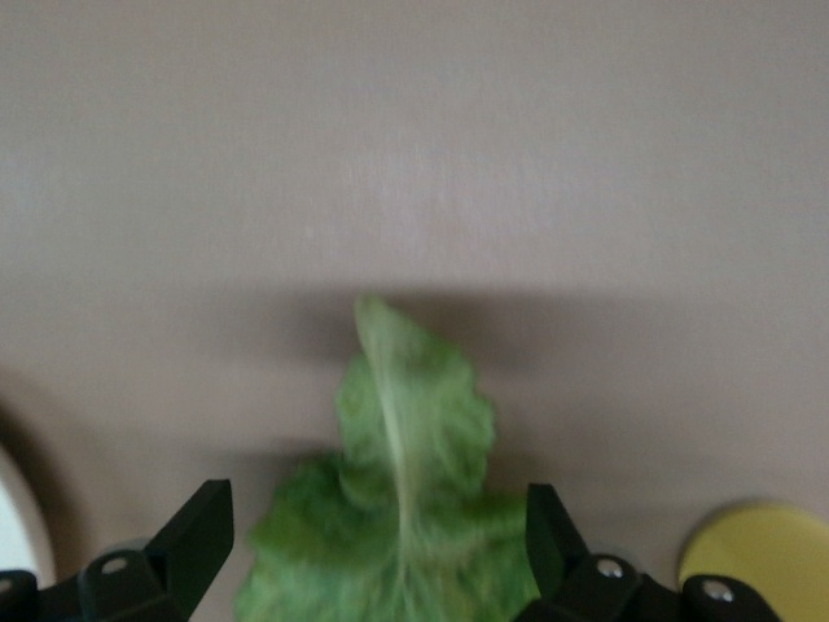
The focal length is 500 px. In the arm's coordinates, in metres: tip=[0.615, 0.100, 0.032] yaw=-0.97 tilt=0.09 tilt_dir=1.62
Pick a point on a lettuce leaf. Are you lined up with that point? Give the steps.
Lettuce leaf: pixel (408, 478)
Going straight down, the gripper lands at: (392, 470)
Error right in the image ≈ 0.006 m
Error up in the image ≈ -0.003 m
Image right, in the arm's axes = (cos(yaw), sin(yaw)) = (cos(-0.97), sin(-0.97)) = (0.565, -0.825)
Image up, in the arm's axes = (-sin(yaw), cos(yaw)) = (0.825, 0.565)
Move = error right × image right + error up × image up = 0.006 × (0.565, -0.825) + (-0.003) × (0.825, 0.565) = (0.001, -0.007) m
Goal = tip + move = (0.615, 0.100) + (0.001, -0.007) = (0.616, 0.093) m
Distance to move = √(0.001² + (-0.007)²) = 0.007 m
Lined up (within 0.02 m)? 0.007 < 0.02, so yes
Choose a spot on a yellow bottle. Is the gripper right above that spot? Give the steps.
Yellow bottle: pixel (758, 551)
Going straight down, the gripper lands at: (392, 470)
Error right in the image ≈ 0.136 m
Error up in the image ≈ -0.033 m
Image right, in the arm's axes = (cos(yaw), sin(yaw)) = (cos(-0.97), sin(-0.97)) = (0.565, -0.825)
Image up, in the arm's axes = (-sin(yaw), cos(yaw)) = (0.825, 0.565)
Move = error right × image right + error up × image up = 0.136 × (0.565, -0.825) + (-0.033) × (0.825, 0.565) = (0.050, -0.131) m
Goal = tip + move = (0.615, 0.100) + (0.050, -0.131) = (0.665, -0.031) m
Distance to move = √(0.050² + (-0.131)²) = 0.140 m
Lined up (within 0.02 m)? 0.140 ≥ 0.02, so no
